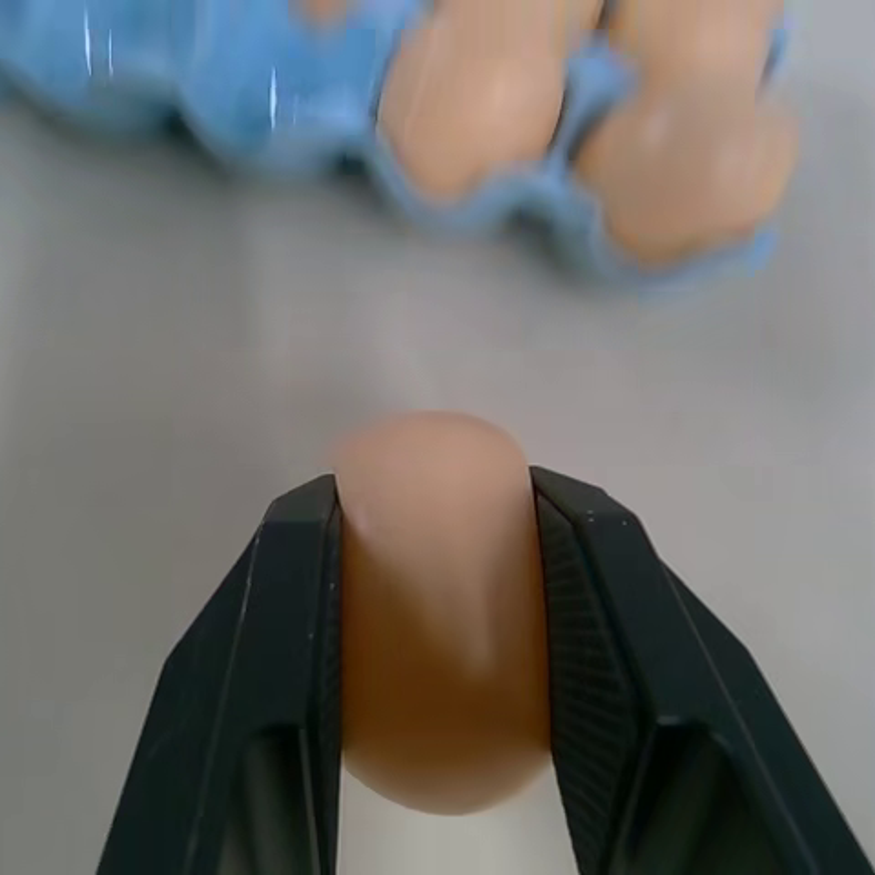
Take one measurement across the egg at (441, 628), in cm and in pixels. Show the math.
Actual size ≈ 4.7 cm
Edge pixels: (433, 412), (449, 813)
Apparent size = √((449 - 433)² + (813 - 412)²) = 401 px
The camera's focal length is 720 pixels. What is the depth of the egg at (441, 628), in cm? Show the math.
Distance from the camera = focal length × actual size / apparent size = 720 × 4.7 / 401 = 8.4 cm
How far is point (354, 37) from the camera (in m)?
0.151
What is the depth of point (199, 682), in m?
0.062
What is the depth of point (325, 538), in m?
0.073
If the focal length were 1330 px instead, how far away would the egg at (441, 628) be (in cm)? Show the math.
Distance from the camera = focal length × actual size / apparent size = 1330 × 4.7 / 401 = 15.6 cm
